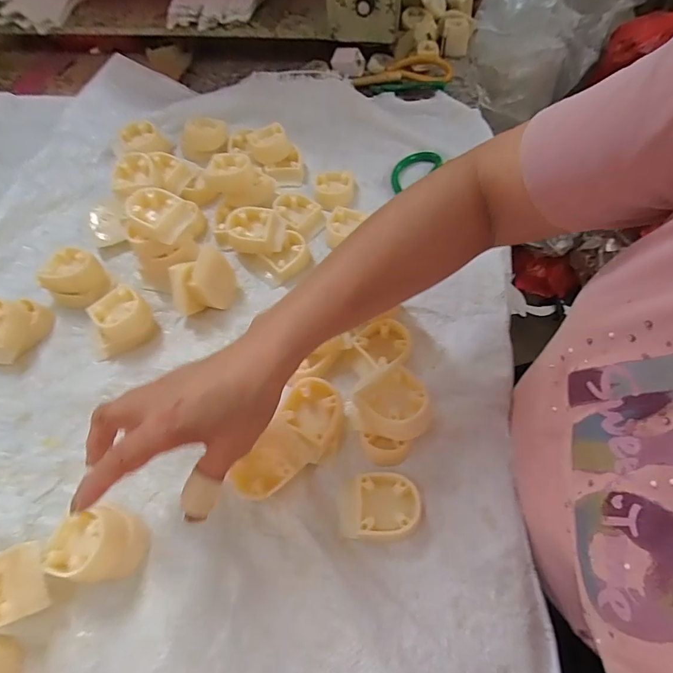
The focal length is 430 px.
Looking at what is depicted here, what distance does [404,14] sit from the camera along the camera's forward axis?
674 millimetres

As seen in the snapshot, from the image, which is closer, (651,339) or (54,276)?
(651,339)

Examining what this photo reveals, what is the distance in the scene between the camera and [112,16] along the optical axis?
0.685 m

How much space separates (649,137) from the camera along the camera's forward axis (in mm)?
209

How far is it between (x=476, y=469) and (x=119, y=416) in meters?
0.273

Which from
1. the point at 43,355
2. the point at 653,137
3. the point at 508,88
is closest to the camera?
the point at 653,137

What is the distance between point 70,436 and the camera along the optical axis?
38.2 cm

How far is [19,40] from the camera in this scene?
2.429 ft

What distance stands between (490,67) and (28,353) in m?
1.090

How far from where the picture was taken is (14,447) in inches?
14.90

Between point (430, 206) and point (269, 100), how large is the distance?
41.6 centimetres

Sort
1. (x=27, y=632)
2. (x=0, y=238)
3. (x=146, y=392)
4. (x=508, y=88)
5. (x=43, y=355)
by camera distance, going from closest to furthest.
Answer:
(x=146, y=392) < (x=27, y=632) < (x=43, y=355) < (x=0, y=238) < (x=508, y=88)

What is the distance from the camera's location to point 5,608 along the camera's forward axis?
11.47 inches

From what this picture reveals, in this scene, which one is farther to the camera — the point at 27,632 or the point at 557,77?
the point at 557,77

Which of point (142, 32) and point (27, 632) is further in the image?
point (142, 32)

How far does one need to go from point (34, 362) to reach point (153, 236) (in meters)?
0.172

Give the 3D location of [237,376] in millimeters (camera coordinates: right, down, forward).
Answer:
(-58, 23, 252)

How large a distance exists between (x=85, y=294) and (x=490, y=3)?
1.092 m

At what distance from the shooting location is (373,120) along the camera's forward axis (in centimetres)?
58.4

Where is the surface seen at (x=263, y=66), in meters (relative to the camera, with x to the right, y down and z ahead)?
(-0.122, -0.448, 0.712)

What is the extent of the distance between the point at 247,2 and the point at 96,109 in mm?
281

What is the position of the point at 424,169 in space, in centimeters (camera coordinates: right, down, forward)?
(11.2, -21.3, 54.9)

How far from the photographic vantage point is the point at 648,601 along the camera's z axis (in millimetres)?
194
